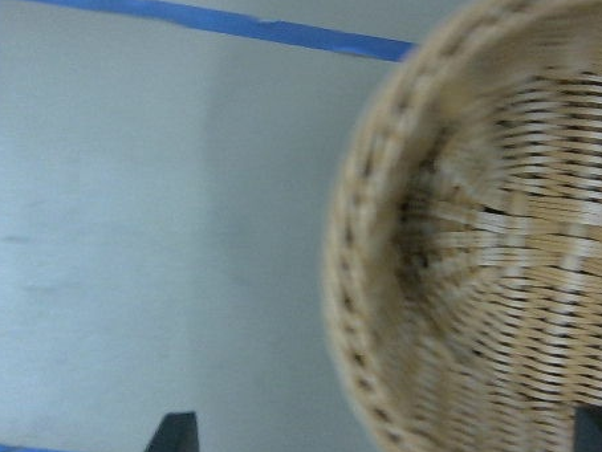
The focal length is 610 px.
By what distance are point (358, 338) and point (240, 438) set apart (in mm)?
126

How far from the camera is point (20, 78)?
288mm

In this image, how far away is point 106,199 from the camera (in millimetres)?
302

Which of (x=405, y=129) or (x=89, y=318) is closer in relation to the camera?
(x=405, y=129)

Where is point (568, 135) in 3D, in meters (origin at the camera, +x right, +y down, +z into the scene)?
(0.126, -0.043, 0.281)

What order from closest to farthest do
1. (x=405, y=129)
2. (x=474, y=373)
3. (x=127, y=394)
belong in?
(x=405, y=129) → (x=474, y=373) → (x=127, y=394)

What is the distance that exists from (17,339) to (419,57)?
0.24 metres

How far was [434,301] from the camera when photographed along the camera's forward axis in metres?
0.30

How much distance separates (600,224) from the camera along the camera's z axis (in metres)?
0.29

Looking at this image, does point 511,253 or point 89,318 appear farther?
point 89,318

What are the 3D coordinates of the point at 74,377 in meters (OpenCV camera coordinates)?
(-0.115, 0.077, 0.326)

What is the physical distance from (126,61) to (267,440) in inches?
8.07

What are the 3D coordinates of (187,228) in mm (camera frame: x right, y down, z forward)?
(-55, 1, 304)

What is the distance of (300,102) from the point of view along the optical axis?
0.29 m

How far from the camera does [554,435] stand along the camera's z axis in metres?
0.30

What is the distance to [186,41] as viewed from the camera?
0.28 metres

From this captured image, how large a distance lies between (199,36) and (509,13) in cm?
13.9

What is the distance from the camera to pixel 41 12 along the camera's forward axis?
281 mm

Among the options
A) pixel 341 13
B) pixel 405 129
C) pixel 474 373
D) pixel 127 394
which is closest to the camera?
pixel 405 129

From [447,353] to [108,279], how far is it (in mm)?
173

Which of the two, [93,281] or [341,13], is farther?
[93,281]

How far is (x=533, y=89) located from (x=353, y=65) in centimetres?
8.5

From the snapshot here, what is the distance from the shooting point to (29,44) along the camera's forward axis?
0.933ft
